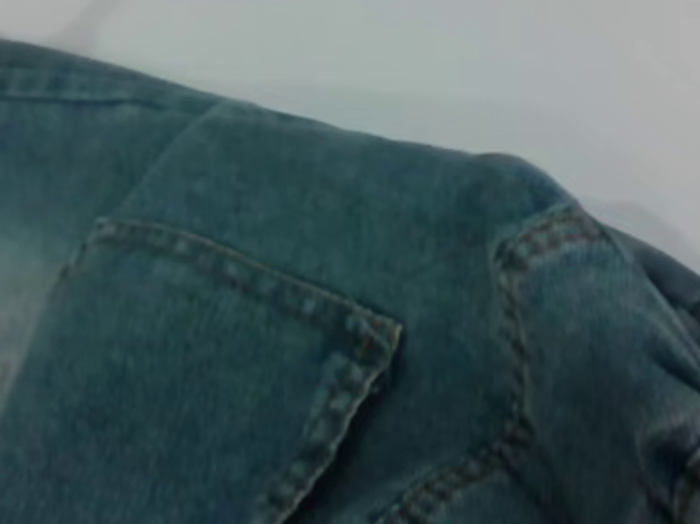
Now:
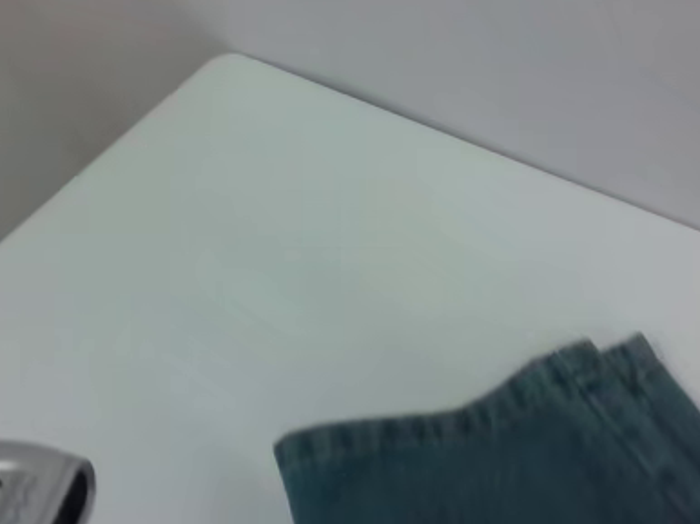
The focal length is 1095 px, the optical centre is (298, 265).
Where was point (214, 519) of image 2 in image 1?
out of view
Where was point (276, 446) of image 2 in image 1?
out of view
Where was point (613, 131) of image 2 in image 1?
out of view
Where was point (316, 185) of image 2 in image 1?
out of view
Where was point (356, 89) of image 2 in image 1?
out of view
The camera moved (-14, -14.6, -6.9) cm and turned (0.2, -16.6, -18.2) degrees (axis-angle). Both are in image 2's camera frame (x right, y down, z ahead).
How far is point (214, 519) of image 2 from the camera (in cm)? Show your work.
In image 1: out of view, so can't triangulate
Estimated depth ≈ 58.5 cm
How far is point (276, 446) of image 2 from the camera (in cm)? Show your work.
In image 1: out of view, so can't triangulate
Estimated depth ≈ 59.7 cm
